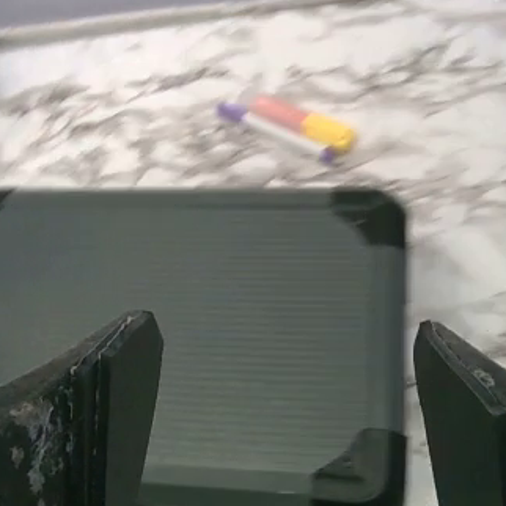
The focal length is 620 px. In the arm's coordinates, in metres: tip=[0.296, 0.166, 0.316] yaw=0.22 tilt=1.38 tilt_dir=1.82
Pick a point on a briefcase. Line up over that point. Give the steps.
Briefcase: at (176, 302)
Going straight down, the gripper lands at: (353, 483)
Offset right in the image: about -0.105 m
Offset up in the image: about 0.111 m
Image right, in the arm's axes = (cos(yaw), sin(yaw)) = (cos(0.22), sin(0.22)) = (0.976, 0.218)
Image up, in the arm's axes = (-sin(yaw), cos(yaw)) = (-0.218, 0.976)
Move = offset right * image right + offset up * image up = -0.105 * (0.976, 0.218) + 0.111 * (-0.218, 0.976) = (-0.127, 0.085) m
Goal = tip + move = (0.296, 0.166) + (-0.127, 0.085) = (0.169, 0.251) m
Length of the move = sqrt((-0.127)^2 + 0.085^2) = 0.153 m
Lined up before moving (within 0.02 m)? 0.153 >= 0.02, so no
